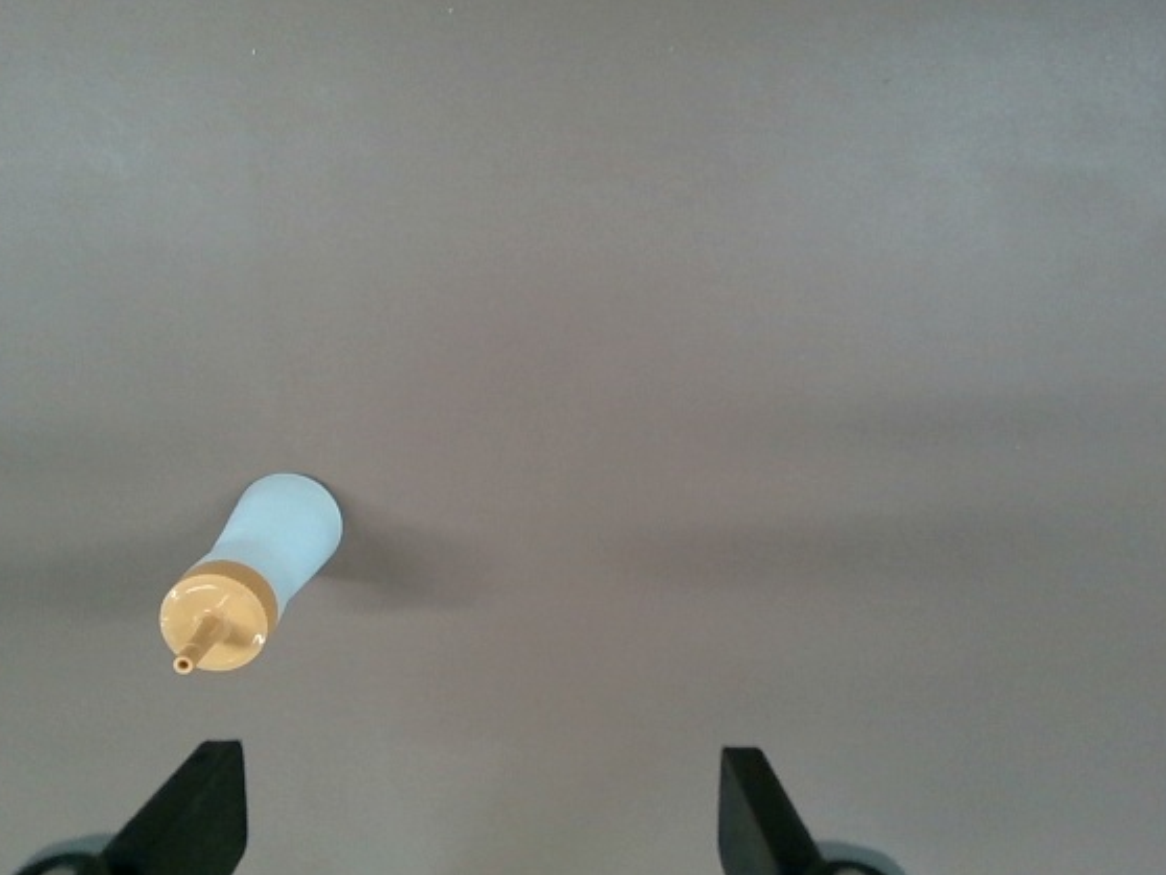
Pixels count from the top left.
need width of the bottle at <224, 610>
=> About 0.049 m.
